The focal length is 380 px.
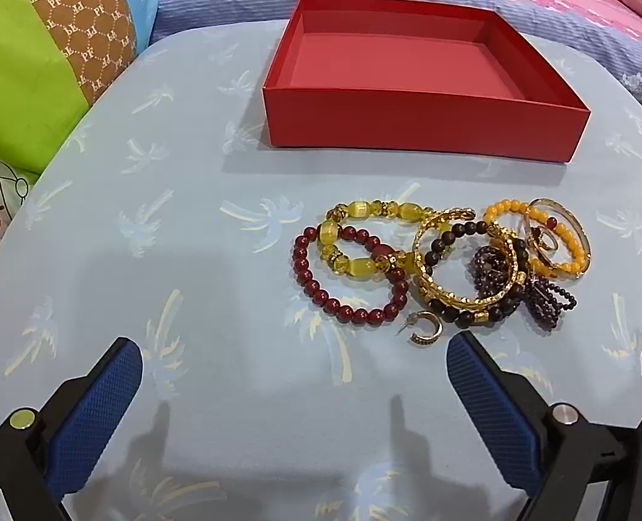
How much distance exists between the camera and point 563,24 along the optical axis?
1.427 feet

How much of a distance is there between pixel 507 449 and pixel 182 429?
13.7 cm

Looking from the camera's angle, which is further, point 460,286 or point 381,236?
point 381,236

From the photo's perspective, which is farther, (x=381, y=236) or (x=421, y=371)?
(x=381, y=236)

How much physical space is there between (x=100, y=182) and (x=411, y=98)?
0.776ft

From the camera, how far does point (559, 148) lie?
0.24 metres

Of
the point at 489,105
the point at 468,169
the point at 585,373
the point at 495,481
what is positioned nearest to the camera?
the point at 495,481

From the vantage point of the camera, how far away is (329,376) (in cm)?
17.2

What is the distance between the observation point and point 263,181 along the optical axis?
9.78 inches

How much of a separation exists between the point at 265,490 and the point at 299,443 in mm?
26

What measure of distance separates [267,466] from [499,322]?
13.5 centimetres

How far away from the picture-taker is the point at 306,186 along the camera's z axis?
24.4 cm

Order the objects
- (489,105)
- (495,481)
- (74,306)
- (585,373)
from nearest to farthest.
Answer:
(495,481) → (585,373) → (74,306) → (489,105)

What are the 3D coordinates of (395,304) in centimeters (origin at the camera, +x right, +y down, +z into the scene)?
(3.8, 2.3, 18.9)

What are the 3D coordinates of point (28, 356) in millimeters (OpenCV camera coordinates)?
(-170, 62, 169)

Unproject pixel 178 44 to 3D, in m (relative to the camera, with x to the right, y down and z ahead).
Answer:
(-0.183, -0.281, 0.412)

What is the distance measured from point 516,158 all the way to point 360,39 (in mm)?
242

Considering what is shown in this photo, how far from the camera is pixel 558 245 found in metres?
0.21

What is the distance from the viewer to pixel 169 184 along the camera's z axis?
9.78 inches

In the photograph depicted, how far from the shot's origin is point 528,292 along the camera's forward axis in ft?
0.61

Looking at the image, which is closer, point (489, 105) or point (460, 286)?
point (460, 286)

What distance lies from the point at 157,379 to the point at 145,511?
0.222 feet

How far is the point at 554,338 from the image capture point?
0.18 meters
